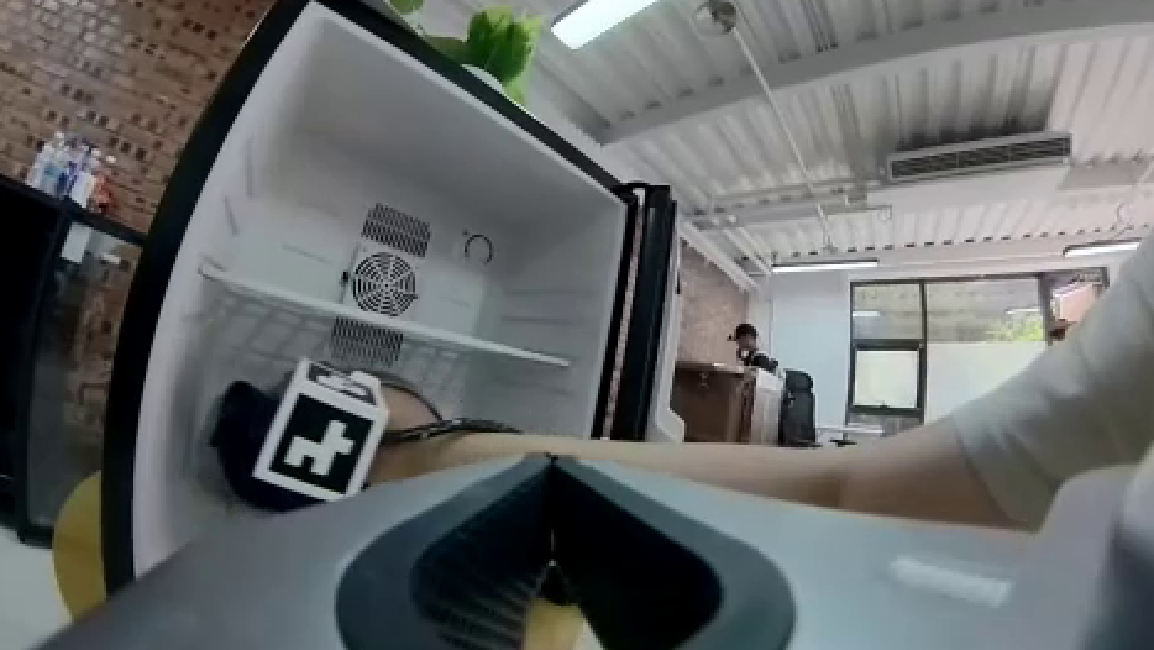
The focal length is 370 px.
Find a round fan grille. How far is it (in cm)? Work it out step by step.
Pixel: (384, 280)
Endpoints: (384, 253), (384, 315)
Size in pixels = 315 - 253 = 62 px
True size: about 7.4 cm
Distance = focal length * true size / size in pixels = 370 * 7.4 / 62 = 44.2 cm
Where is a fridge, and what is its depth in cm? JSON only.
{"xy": [362, 208], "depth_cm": 42.1}
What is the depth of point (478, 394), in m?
0.50
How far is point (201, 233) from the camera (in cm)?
17.5
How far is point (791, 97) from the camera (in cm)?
206.1
